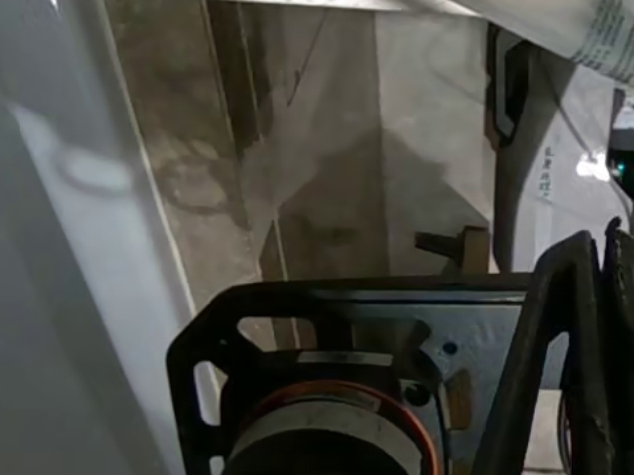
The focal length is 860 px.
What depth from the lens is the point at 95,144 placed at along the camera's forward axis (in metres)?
0.64

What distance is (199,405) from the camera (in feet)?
1.35

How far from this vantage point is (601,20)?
22.1cm

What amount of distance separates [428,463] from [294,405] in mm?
62

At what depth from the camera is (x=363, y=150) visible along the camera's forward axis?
1369 mm

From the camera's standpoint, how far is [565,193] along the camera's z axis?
104.7cm

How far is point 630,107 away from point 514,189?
18.3 cm

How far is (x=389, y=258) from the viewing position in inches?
57.88

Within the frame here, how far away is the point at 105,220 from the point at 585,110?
55.9 centimetres

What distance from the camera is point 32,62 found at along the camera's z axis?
0.60 metres

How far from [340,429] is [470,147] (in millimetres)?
1037

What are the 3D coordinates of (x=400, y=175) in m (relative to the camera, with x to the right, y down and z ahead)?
(0.136, -0.099, 1.387)

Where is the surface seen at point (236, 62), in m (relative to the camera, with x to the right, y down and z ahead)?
(-0.051, -0.120, 0.639)

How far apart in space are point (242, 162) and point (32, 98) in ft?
0.45

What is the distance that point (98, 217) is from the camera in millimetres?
677

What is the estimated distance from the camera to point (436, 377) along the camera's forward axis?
0.37 m

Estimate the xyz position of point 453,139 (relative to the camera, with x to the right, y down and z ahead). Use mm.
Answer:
(211, -151, 1327)
